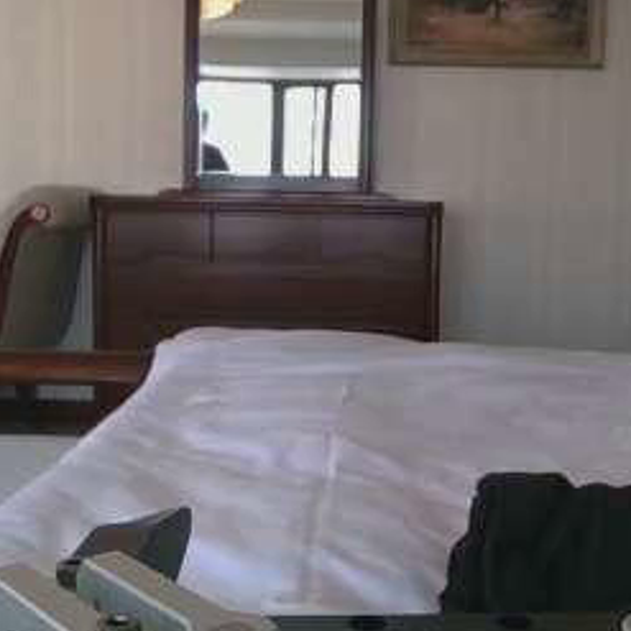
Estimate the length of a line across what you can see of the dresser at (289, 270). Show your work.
Actual size ~ 111.8 cm
Edge pixels: (93, 270), (438, 270)
Size in the image = 438 - 93 = 345 px
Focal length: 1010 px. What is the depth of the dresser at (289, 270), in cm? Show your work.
Depth = focal length * actual size / size in the image = 1010 * 111.8 / 345 = 327.3 cm
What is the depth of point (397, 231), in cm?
325.5
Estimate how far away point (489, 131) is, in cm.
370.2
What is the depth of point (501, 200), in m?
3.726
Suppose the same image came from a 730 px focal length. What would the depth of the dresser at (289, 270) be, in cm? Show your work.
Depth = focal length * actual size / size in the image = 730 * 111.8 / 345 = 236.6 cm
